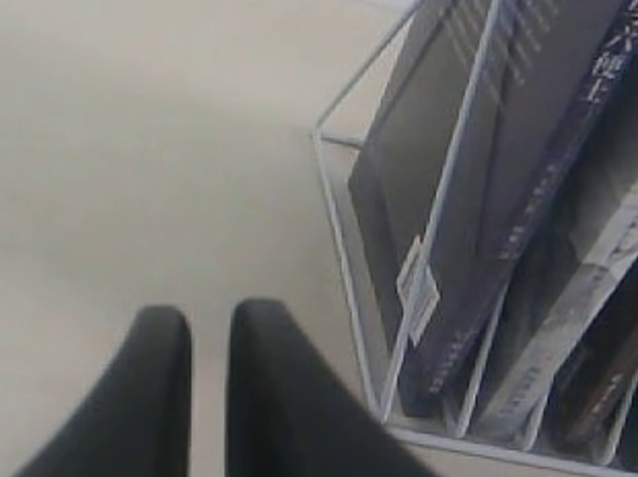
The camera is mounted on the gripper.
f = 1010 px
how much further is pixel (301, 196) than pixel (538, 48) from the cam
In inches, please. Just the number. 5.3
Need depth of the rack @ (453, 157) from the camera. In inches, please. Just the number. 15.6
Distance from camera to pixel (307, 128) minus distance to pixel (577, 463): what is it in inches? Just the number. 5.0
